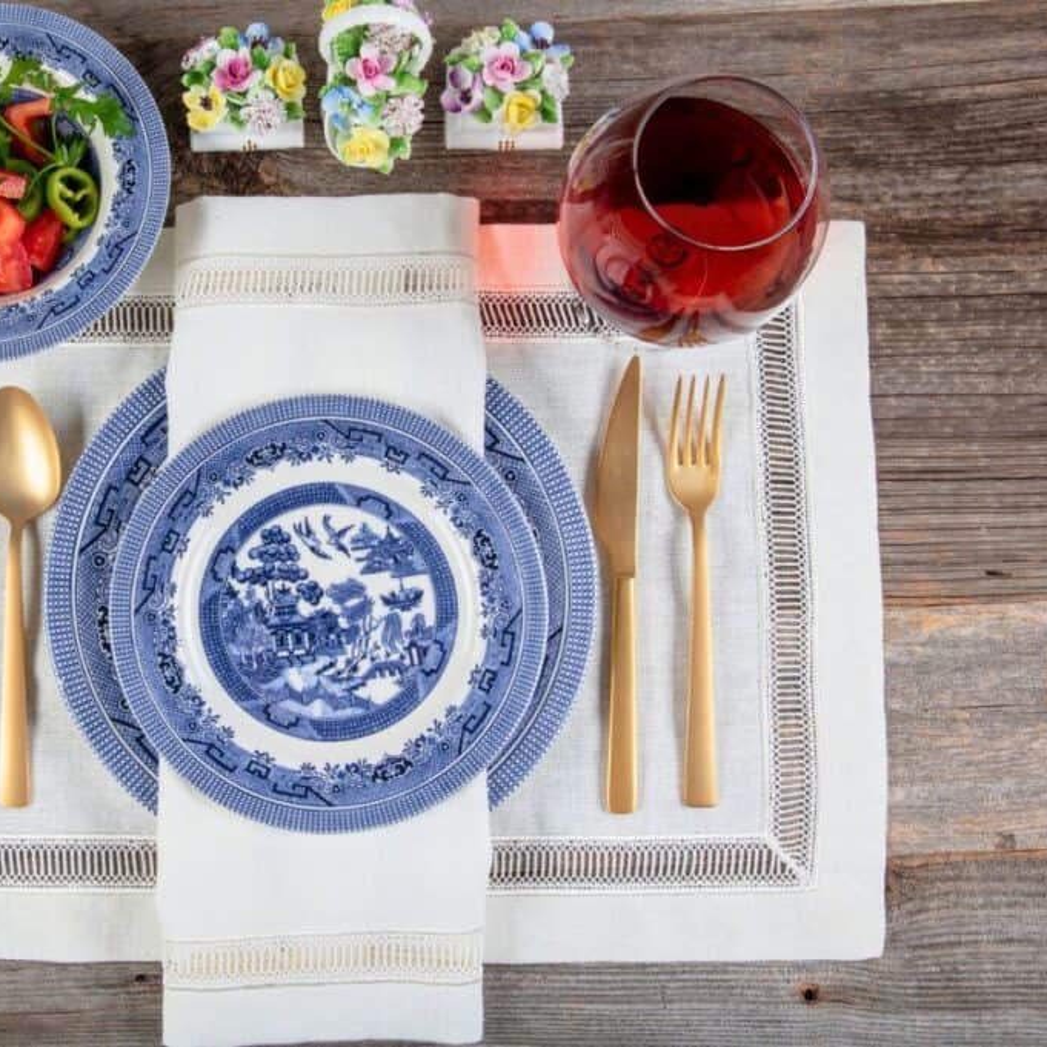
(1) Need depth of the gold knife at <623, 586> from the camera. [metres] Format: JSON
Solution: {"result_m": 0.705}
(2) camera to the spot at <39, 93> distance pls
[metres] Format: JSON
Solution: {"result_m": 0.704}
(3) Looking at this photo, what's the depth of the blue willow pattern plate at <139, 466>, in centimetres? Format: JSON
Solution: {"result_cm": 71.5}
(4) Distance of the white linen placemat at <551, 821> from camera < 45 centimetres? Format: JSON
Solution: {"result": false}
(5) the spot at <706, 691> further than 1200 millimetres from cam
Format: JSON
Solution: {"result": false}
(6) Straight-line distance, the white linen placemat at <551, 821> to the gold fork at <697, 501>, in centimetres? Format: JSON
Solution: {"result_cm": 17.4}
